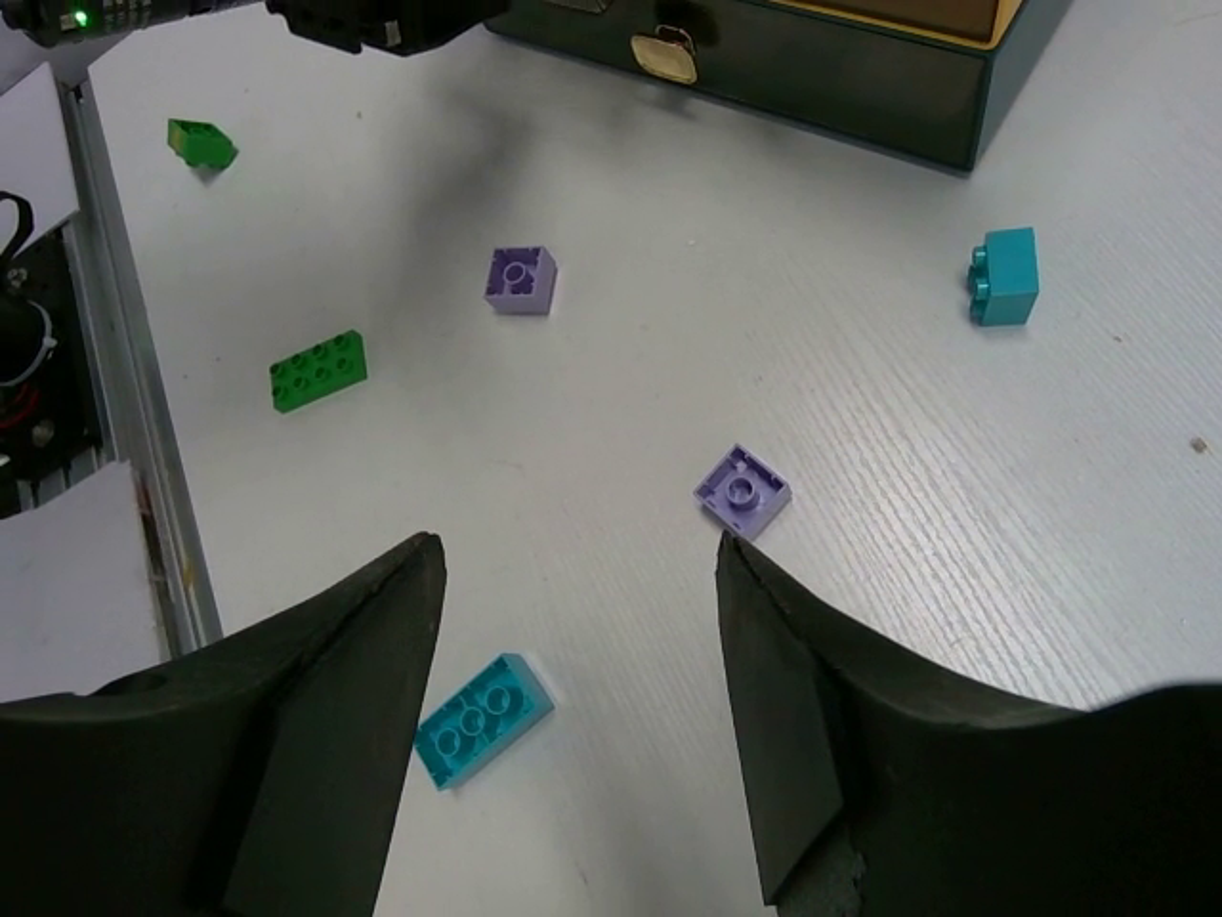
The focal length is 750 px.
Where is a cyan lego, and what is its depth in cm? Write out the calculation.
Pixel: (1003, 276)
Endpoints: (1003, 232), (1003, 325)
Size in pixels = 325 − 232 = 93 px
Physical size ≈ 4.2 cm
Depth = focal length × physical size ÷ size in pixels = 750 × 4.2 ÷ 93 = 33.9 cm
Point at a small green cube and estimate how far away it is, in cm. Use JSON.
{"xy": [329, 367], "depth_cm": 45.8}
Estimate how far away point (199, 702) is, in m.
0.07
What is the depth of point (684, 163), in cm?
42.5
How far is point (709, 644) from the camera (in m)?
0.35
